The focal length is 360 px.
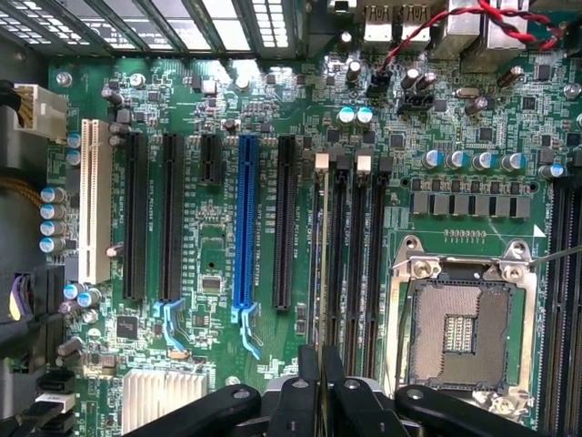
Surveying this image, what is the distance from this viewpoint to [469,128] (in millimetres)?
187

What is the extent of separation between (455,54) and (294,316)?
6.28 inches

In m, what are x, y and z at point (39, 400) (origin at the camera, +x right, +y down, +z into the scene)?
(-0.140, 0.099, 0.198)

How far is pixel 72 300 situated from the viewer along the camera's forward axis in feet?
0.65

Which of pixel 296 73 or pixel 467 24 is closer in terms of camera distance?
pixel 467 24

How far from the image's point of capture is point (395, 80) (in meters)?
0.19

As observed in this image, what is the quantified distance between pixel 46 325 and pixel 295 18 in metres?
0.20

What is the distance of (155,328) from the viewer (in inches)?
7.90

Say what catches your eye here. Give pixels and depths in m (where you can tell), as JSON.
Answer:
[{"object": "ram", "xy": [323, 255]}, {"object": "open CPU socket", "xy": [459, 331], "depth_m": 0.190}]

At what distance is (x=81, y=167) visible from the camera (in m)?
0.18

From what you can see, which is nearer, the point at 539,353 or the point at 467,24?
the point at 467,24

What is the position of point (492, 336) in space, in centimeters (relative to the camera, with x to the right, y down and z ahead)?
(10.8, 6.0, 18.9)

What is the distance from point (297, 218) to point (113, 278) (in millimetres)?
109

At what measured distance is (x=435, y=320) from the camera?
0.19 m

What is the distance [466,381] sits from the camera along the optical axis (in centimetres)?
19.0

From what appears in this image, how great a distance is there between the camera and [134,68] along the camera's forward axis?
0.642 ft

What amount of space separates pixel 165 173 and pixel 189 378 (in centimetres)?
11.3
